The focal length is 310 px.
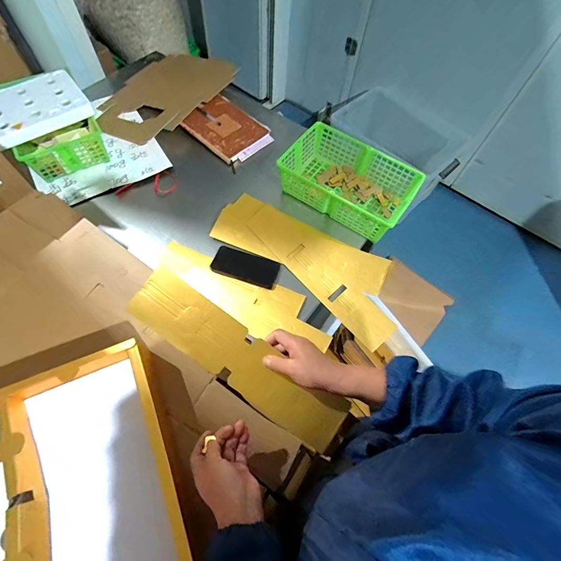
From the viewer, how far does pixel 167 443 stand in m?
0.444

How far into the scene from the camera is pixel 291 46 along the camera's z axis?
1732mm

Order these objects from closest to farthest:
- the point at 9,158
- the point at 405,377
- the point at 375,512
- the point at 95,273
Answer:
the point at 375,512 → the point at 405,377 → the point at 95,273 → the point at 9,158

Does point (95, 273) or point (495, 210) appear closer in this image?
point (95, 273)

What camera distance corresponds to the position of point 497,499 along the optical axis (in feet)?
0.654

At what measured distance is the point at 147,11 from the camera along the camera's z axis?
1796 millimetres

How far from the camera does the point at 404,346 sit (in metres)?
1.180

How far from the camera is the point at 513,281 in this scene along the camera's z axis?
1567mm

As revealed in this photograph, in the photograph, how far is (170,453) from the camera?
439 millimetres

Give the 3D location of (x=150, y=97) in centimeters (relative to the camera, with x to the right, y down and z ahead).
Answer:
(-41.3, -58.0, 99.9)

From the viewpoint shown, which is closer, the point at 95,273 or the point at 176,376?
the point at 176,376

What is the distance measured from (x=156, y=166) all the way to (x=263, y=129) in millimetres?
335

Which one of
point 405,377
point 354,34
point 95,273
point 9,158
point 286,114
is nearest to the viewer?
point 405,377

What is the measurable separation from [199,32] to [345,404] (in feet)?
8.293

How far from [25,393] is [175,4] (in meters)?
2.304

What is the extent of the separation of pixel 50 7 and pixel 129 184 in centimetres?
62.9

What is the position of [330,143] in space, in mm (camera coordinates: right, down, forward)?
(140, -387, 886)

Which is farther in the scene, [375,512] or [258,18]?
[258,18]

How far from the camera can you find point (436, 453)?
26.0cm

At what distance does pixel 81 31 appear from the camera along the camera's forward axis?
1.036 metres

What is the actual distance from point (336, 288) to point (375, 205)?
0.295 m

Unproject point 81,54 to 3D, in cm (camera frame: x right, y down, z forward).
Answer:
(-67.2, -76.4, 106.2)

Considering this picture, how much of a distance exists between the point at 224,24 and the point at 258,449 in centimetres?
218.6
